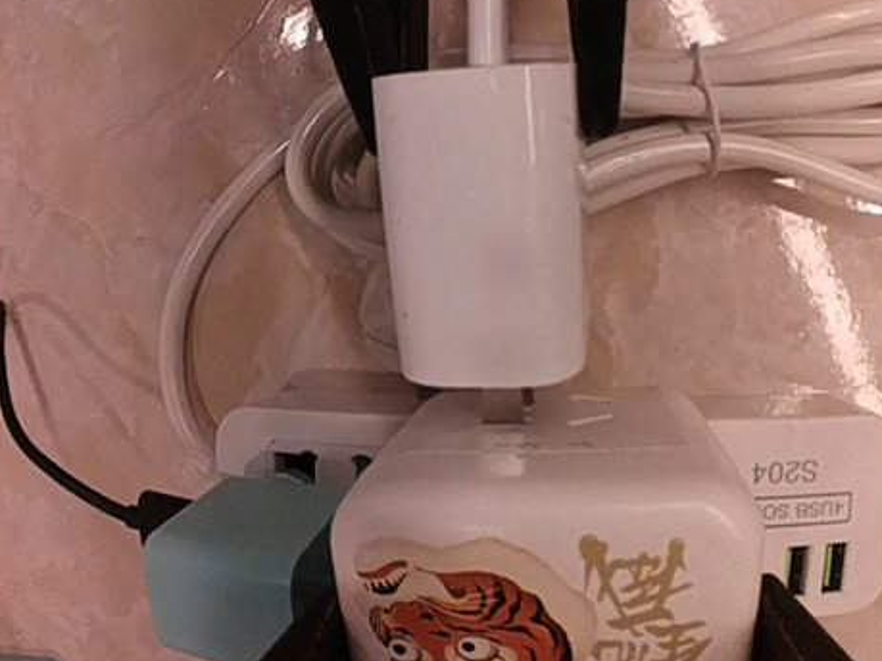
> Starting at the middle of the photo, does the path to the white power strip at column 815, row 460 head away from or towards the left border?
away from
> Suppose you stand behind the camera facing the same way. Which shoulder, right or left, is the white power strip farther from?
left
